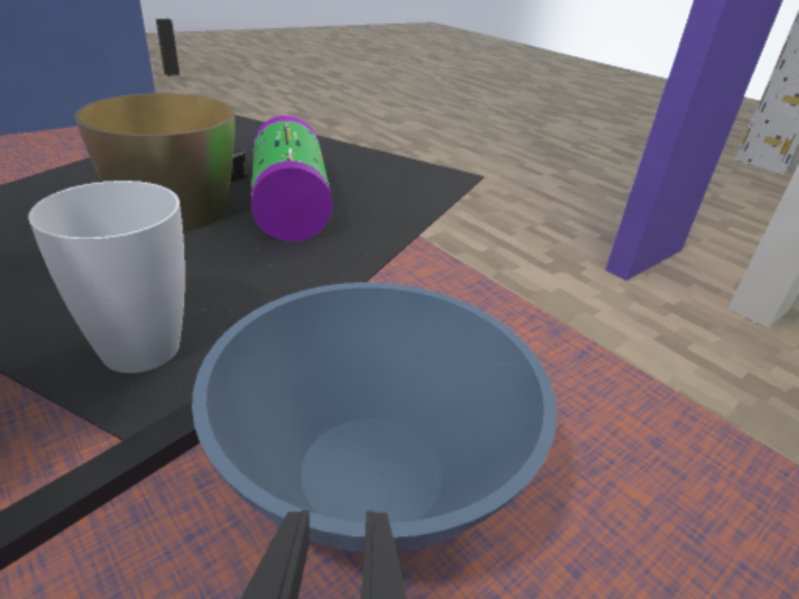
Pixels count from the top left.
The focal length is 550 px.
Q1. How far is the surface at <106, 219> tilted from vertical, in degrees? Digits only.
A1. 4

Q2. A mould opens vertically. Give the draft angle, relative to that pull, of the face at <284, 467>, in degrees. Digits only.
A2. 37

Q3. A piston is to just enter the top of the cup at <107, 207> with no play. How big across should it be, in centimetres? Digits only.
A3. 6

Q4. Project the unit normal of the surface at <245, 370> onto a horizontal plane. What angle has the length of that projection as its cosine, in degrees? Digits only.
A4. 25

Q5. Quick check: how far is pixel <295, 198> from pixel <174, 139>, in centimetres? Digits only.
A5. 9

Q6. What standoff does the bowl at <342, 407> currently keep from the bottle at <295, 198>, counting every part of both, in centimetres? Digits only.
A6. 15

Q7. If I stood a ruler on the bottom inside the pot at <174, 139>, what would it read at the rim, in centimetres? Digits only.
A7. 8

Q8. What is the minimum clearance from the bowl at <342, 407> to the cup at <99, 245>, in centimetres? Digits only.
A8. 5

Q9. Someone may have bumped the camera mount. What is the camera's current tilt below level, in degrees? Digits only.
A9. 34

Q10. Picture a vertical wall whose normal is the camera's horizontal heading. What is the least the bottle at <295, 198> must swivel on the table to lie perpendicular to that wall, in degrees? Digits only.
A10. 14

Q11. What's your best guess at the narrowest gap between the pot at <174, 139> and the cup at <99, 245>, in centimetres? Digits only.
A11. 9

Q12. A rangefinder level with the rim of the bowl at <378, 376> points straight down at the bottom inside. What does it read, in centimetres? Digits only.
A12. 6

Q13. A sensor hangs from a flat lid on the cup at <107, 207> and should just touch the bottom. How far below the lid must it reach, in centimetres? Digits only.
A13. 8

